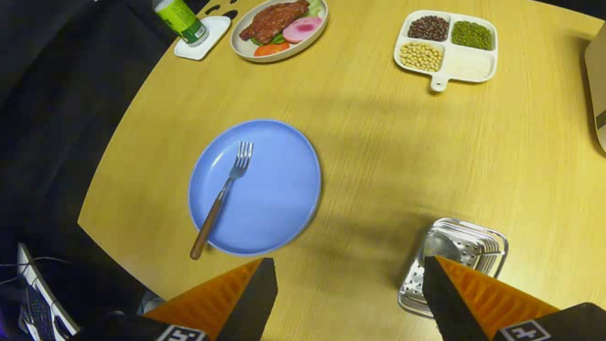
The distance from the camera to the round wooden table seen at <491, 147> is 12.5 in.
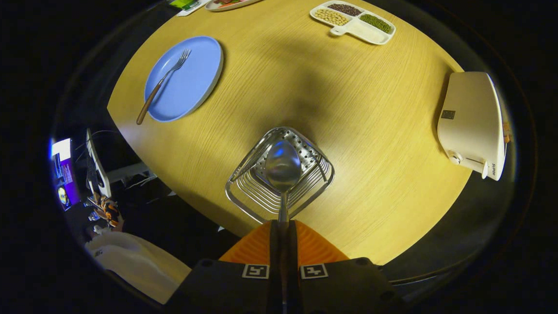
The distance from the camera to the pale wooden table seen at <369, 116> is 8.1 in.
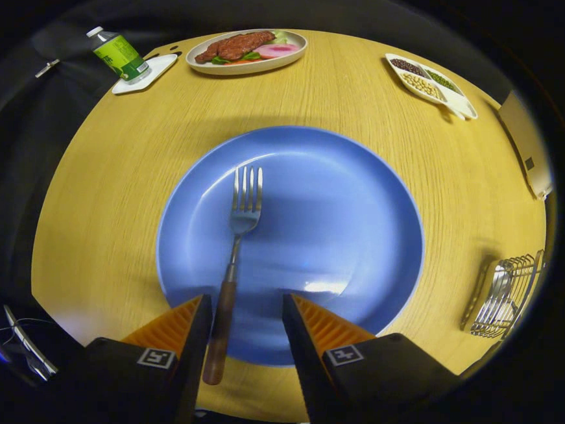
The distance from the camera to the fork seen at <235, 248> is 6.0 in.
